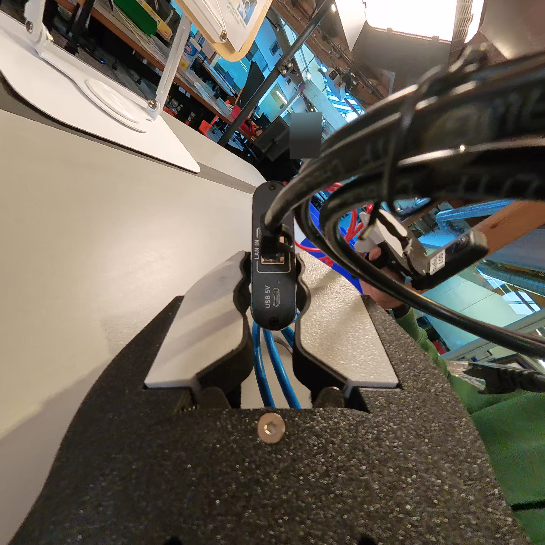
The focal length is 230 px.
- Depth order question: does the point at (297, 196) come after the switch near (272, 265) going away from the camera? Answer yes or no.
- No
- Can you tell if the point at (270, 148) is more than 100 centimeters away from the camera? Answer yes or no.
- Yes
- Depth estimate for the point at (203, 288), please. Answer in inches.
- Roughly 3.8 inches.
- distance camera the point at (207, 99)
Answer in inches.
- Its depth is about 72.6 inches.
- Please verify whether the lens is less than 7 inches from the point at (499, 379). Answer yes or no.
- No
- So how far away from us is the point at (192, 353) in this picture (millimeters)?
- It's 70 millimeters away.
